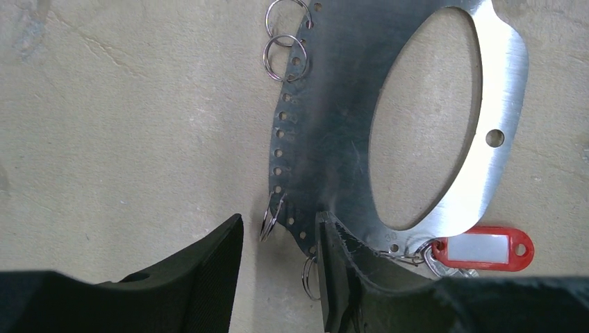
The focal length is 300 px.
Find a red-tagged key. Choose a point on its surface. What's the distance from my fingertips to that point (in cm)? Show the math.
Where the fingertips would meet: pixel (283, 217), depth ≈ 14.8 cm
Red-tagged key: pixel (492, 248), depth ≈ 15.3 cm
Ahead = object depth − fingertip depth = 15.3 − 14.8 = 0.5 cm
Right of the fingertips ≈ 10.7 cm
Down from the fingertips ≈ 1.7 cm
Distance = √(ahead² + right² + down²) = √(0.5² + 10.7² + 1.7²) = 10.8 cm
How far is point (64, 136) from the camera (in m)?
0.164
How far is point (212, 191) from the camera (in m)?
0.162
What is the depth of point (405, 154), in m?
0.157
